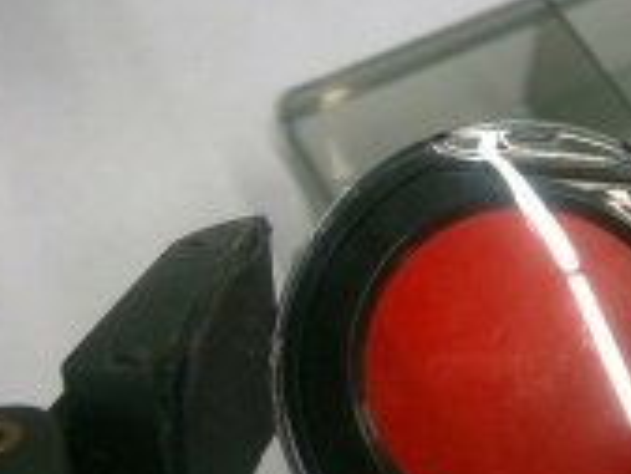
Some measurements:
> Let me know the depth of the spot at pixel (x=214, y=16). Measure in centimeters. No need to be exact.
24 centimeters
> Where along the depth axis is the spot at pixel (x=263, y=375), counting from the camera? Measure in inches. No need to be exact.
4 inches
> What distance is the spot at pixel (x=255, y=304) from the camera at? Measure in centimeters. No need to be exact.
9 centimeters
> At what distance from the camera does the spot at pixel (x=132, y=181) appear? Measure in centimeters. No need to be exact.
21 centimeters
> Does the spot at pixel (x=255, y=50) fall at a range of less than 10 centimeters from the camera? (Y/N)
N
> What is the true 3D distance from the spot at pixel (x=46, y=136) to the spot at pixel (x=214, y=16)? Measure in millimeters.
55 millimeters
